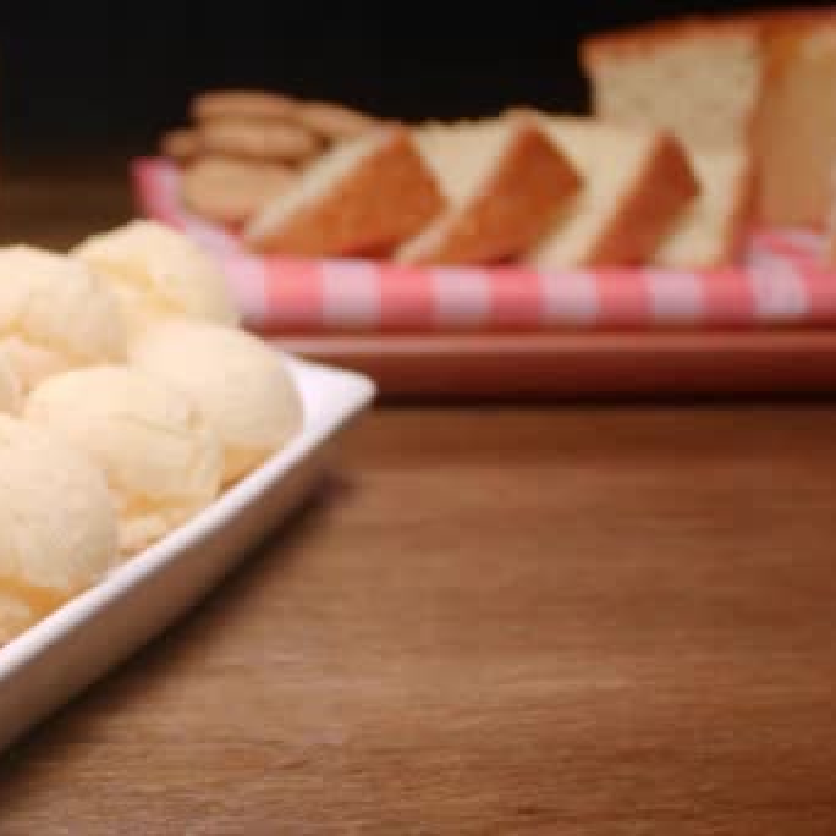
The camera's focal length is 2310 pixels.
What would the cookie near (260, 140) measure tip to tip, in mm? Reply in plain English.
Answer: That's around 47 mm.
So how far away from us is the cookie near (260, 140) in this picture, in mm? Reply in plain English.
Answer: About 899 mm from the camera.
